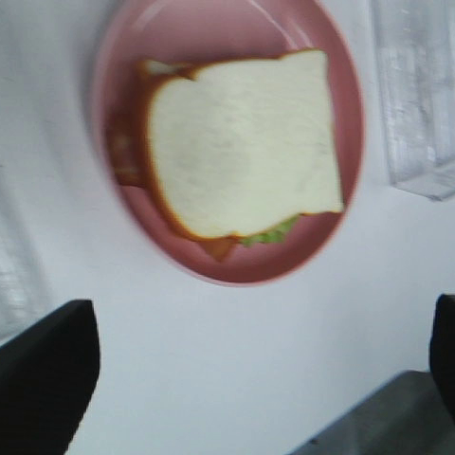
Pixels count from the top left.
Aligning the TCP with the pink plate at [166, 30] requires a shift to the left.
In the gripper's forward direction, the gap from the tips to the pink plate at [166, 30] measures 204 millimetres.
